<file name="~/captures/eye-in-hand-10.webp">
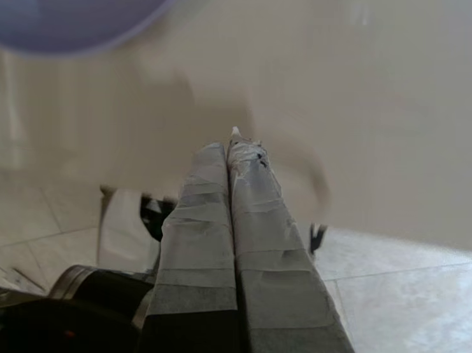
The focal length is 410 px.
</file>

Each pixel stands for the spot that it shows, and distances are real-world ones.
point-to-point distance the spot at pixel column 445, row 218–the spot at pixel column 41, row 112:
22.7 cm
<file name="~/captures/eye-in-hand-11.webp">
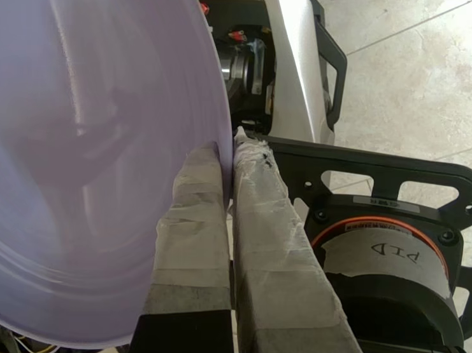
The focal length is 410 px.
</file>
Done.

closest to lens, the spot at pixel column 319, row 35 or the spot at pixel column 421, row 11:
The spot at pixel column 319, row 35
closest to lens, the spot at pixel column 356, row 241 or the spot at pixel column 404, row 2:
The spot at pixel column 356, row 241
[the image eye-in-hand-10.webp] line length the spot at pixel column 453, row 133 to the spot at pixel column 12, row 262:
176.9 cm
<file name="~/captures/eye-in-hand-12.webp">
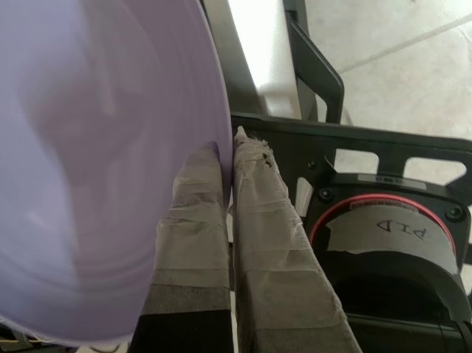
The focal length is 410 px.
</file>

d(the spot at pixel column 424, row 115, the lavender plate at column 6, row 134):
64.5 cm
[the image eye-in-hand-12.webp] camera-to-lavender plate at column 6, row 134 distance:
20.3 cm
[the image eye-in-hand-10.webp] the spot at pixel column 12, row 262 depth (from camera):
159.5 cm
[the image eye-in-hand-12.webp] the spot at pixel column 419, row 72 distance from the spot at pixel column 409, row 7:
9.9 cm
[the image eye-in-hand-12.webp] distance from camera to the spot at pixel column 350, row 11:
64.6 cm
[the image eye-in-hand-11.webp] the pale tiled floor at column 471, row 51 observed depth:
96.1 cm
